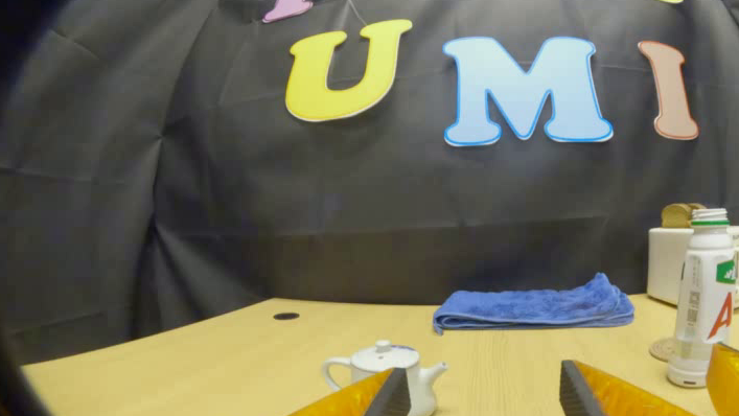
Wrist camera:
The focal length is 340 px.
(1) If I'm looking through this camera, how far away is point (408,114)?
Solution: 72.3 centimetres
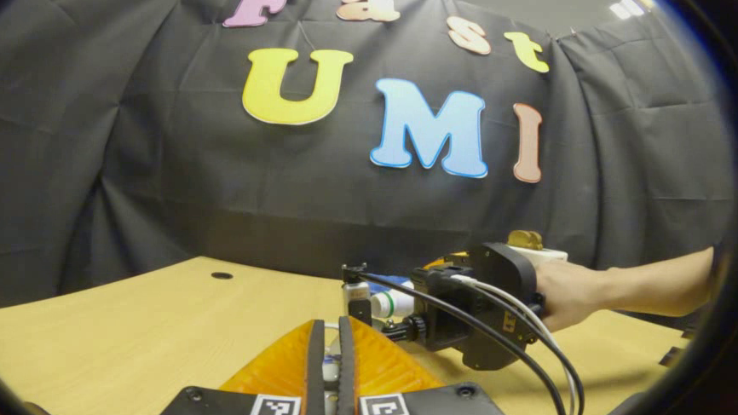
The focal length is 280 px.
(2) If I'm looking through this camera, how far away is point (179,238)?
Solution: 70.2 centimetres
